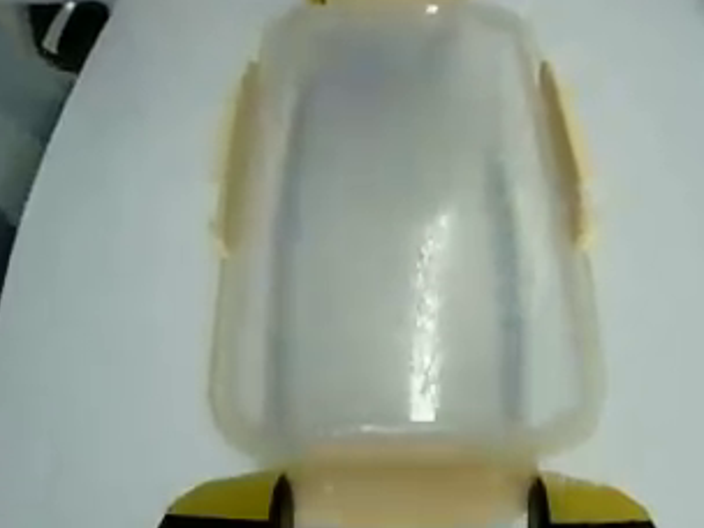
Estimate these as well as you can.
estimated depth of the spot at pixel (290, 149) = 0.220 meters.
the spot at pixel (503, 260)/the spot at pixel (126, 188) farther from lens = The spot at pixel (126, 188).
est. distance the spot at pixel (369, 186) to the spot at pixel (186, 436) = 0.137 meters.
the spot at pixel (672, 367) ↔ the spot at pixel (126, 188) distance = 0.296 meters.
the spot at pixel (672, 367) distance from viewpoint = 0.196 meters.
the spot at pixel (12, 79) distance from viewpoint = 0.253 meters.
